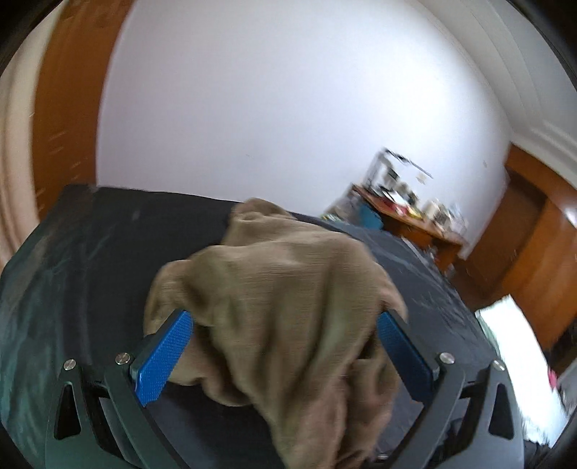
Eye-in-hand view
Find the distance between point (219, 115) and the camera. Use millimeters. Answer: 1327 millimeters.
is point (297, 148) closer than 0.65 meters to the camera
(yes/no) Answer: No
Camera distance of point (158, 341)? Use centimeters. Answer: Looks like 7.5 centimeters.
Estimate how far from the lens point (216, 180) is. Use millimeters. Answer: Its depth is about 1623 millimeters.
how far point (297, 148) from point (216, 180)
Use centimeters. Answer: Around 67.8 centimeters.
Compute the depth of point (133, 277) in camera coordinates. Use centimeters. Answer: 29.9 centimeters or so.
